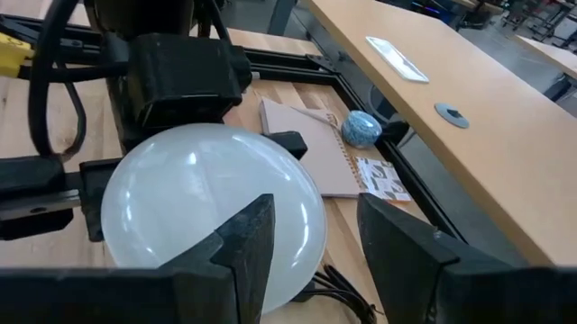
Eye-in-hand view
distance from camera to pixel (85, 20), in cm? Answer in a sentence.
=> The z-distance from the camera to pixel (85, 20) is 46.6 centimeters.
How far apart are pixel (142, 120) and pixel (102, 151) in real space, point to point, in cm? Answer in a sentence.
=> The estimated distance from pixel (102, 151) to pixel (142, 120) is 21.5 centimeters.
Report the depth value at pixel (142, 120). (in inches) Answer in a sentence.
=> Measured from the camera, pixel (142, 120) is 5.8 inches away.
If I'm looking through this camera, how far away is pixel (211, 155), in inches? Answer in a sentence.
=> Relative to the camera, pixel (211, 155) sits at a depth of 6.0 inches.
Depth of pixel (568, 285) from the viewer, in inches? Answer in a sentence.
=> Pixel (568, 285) appears at a camera distance of 1.4 inches.
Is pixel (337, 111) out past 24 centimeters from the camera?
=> yes
